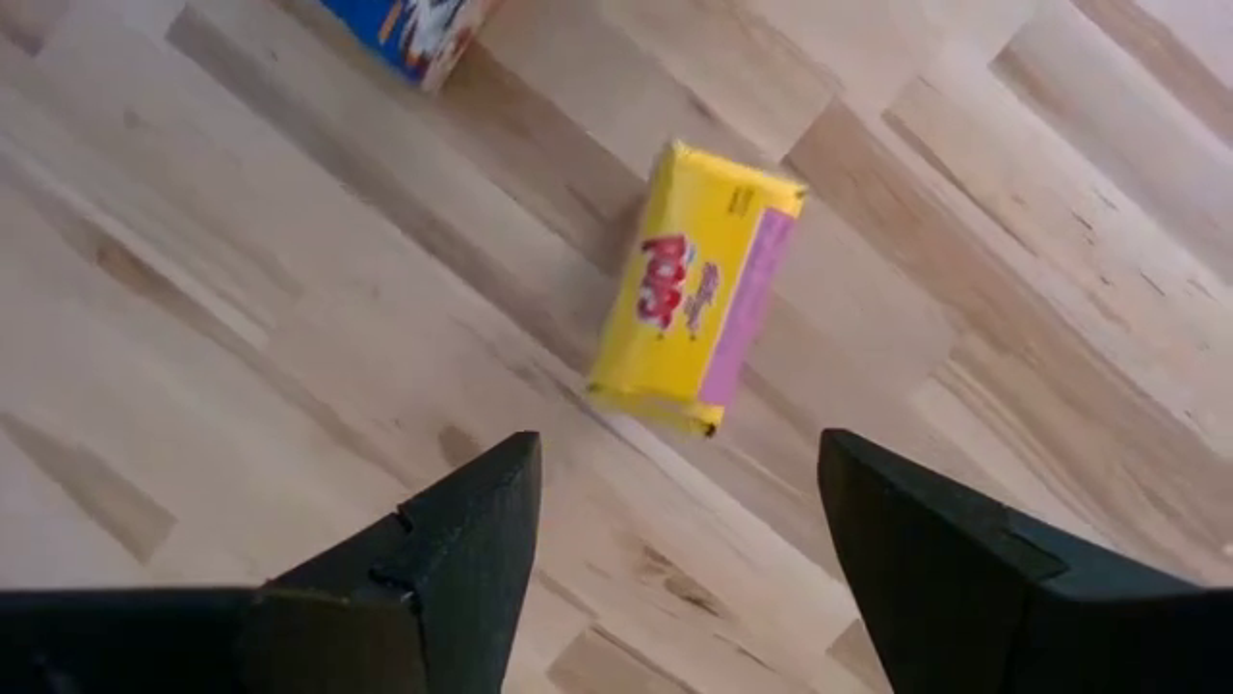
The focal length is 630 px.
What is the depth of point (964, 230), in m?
0.286
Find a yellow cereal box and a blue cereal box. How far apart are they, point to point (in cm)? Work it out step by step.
Yellow cereal box: at (721, 213), depth ≈ 16.1 cm
Blue cereal box: at (417, 29), depth ≈ 23.2 cm
Gap in the image plane ≈ 13.3 cm
Depth gap = 23.2 − 16.1 = 7.1 cm
Straight-line distance = √(gap in the image plane² + depth gap²) = √(13.3² + 7.1²) = 15.1 cm
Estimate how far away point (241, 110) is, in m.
0.282
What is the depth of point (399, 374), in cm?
29.7
